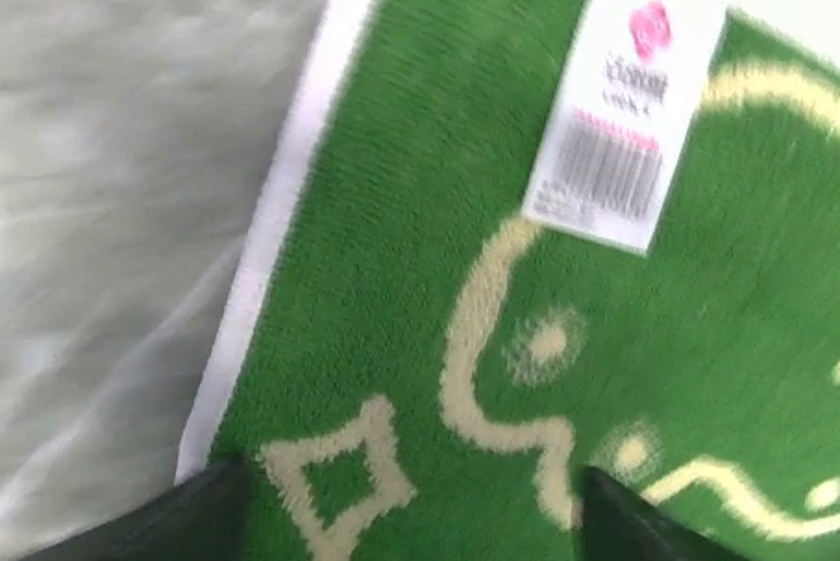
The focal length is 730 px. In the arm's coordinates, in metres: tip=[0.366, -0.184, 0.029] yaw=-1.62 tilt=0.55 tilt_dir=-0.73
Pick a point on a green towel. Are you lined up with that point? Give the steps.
Green towel: pixel (783, 373)
Going straight down, the gripper lands at: (390, 447)
Offset right in the image ≈ 0.110 m
Offset up in the image ≈ 0.001 m
Image right, in the arm's axes = (cos(yaw), sin(yaw)) = (cos(-1.62), sin(-1.62)) = (-0.049, -0.999)
Image up, in the arm's axes = (-sin(yaw), cos(yaw)) = (0.999, -0.049)
Move = offset right * image right + offset up * image up = 0.110 * (-0.049, -0.999) + 0.001 * (0.999, -0.049) = (-0.004, -0.110) m
Goal = tip + move = (0.366, -0.184) + (-0.004, -0.110) = (0.362, -0.294) m
Length of the move = sqrt((-0.004)^2 + (-0.110)^2) = 0.110 m
Lined up (within 0.02 m)? 0.110 >= 0.02, so no
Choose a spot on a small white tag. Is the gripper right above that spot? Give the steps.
Small white tag: pixel (648, 34)
Going straight down, the gripper lands at: (390, 447)
Offset right in the image ≈ 0.053 m
Offset up in the image ≈ 0.083 m
Image right, in the arm's axes = (cos(yaw), sin(yaw)) = (cos(-1.62), sin(-1.62)) = (-0.049, -0.999)
Image up, in the arm's axes = (-sin(yaw), cos(yaw)) = (0.999, -0.049)
Move = offset right * image right + offset up * image up = 0.053 * (-0.049, -0.999) + 0.083 * (0.999, -0.049) = (0.080, -0.057) m
Goal = tip + move = (0.366, -0.184) + (0.080, -0.057) = (0.446, -0.241) m
Length of the move = sqrt(0.080^2 + (-0.057)^2) = 0.098 m
Lined up (within 0.02 m)? 0.098 >= 0.02, so no
